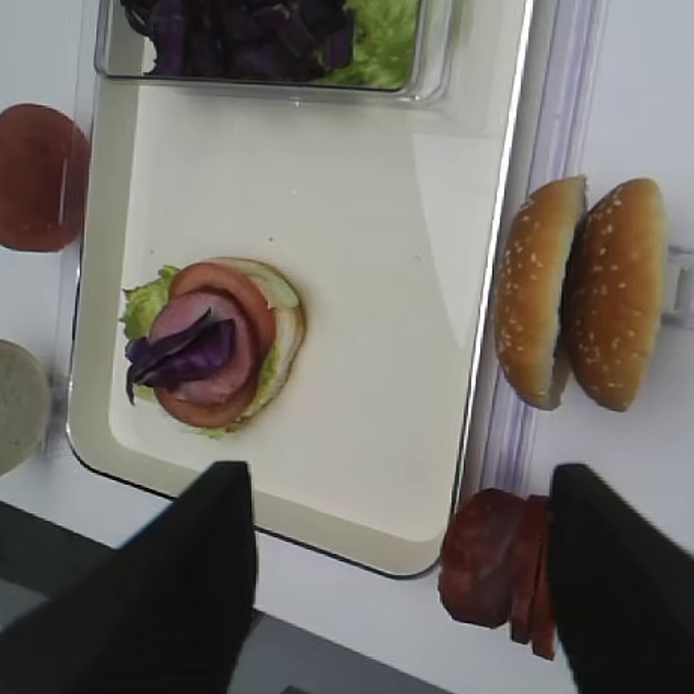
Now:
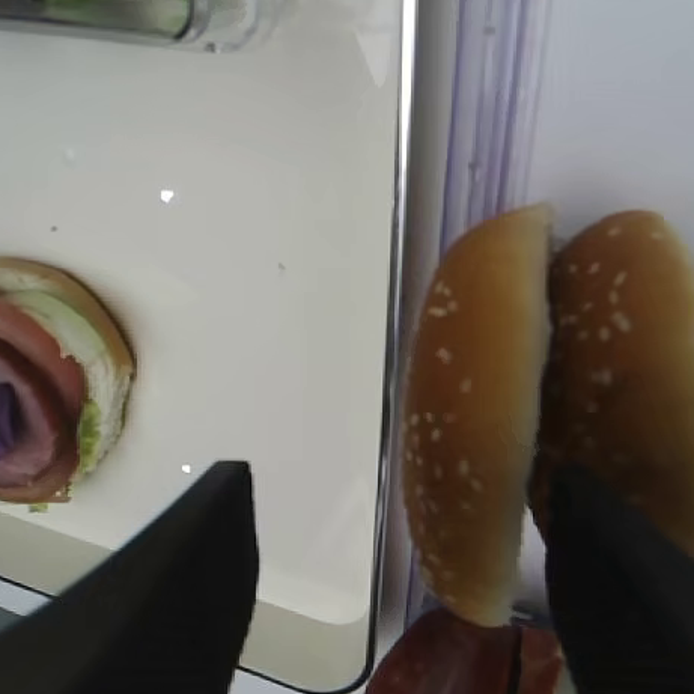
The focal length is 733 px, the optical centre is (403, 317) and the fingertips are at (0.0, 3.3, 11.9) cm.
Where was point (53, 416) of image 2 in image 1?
[253, 347]
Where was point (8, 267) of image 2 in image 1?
[238, 259]
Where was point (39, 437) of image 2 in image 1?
[241, 361]
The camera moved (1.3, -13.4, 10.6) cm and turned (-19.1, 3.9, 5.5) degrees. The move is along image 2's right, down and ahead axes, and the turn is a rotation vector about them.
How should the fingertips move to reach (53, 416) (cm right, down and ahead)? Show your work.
Match in image 1: (253, 347)
Lens distortion: small
Corrected for the turn = (253, 347) rotated by (19.1, -3.9, -5.5) degrees = (184, 113)
Disparity in y = 113 - 416 = -303 px
Pixels from centre = 113 - 317 = -204 px
Depth = (focal length * move down - pixels from centre * move ahead) / disparity = (733 * (-13.4) - (-204) * 10.6) / (-303) = (-9822.2 - (-2162.4)) / (-303) = -7659.8 / (-303) = 25.3 cm
Right of the camera = (x - centre x) * depth / focal length = (53 - 403) * 25.3 / 733 = -12.1 cm
Down from the camera = (y - centre y) * depth / focal length = (416 - 317) * 25.3 / 733 = 3.4 cm
From the fingertips = (right, down, depth) - fingertips = (-12.1, 3.4, 25.3) - (0.0, 3.3, 11.9) = (-12.1, 0.1, 13.4) cm
If I closed now, would that point be between the fingertips? no
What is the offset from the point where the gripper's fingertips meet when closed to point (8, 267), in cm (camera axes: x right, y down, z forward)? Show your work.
Match in image 1: (238, 259)
Lens distortion: small
Corrected for the turn = (238, 259) rotated by (19.1, -3.9, -5.5) degrees = (150, 14)
Disparity in y = 14 - 267 = -253 px
Pixels from centre = 14 - 317 = -303 px
Depth = (focal length * move down - pixels from centre * move ahead) / disparity = (733 * (-13.4) - (-303) * 10.6) / (-253) = (-9822.2 - (-3211.8)) / (-253) = -6610.4 / (-253) = 26.1 cm
Right of the camera: about -13.9 cm
Down from the camera: about -1.8 cm
From the fingertips = (right, down, depth) - fingertips = (-13.9, -1.8, 26.1) - (0.0, 3.3, 11.9) = (-13.9, -5.1, 14.2) cm
If I closed now, would that point be between the fingertips? no
